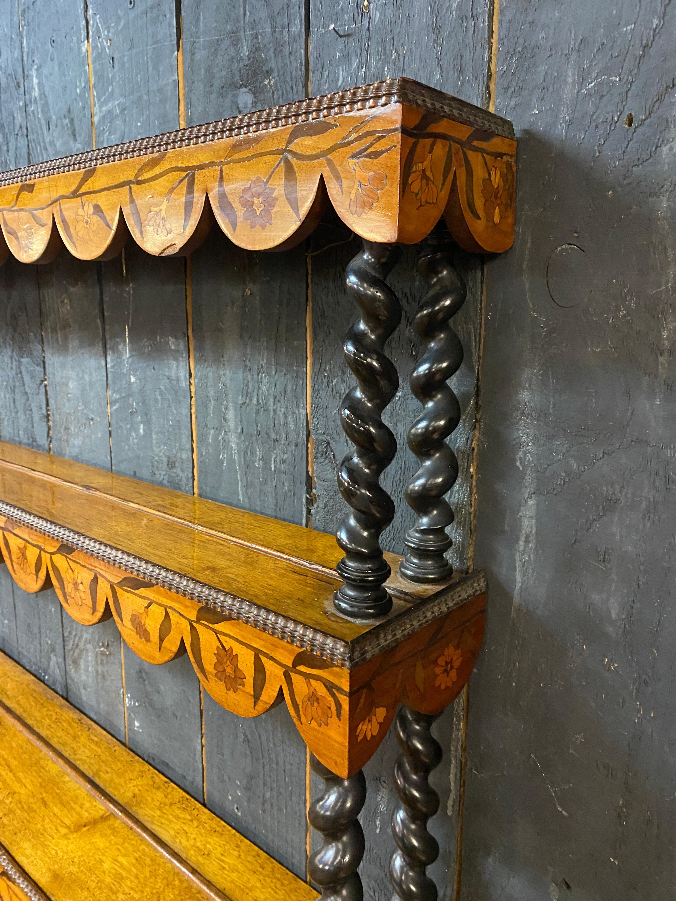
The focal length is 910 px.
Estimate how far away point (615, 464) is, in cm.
67.4
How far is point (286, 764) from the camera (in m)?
0.948
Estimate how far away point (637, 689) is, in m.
0.683
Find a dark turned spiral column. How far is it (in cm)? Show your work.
Pixel: (369, 435)
Endpoints: (360, 616), (374, 243)
Size in pixels = √((374 - 360)² + (616 - 243)²) = 373 px
Actual size ≈ 27.0 cm
Depth = focal length × actual size / size in pixels = 910 × 27.0 / 373 = 65.9 cm
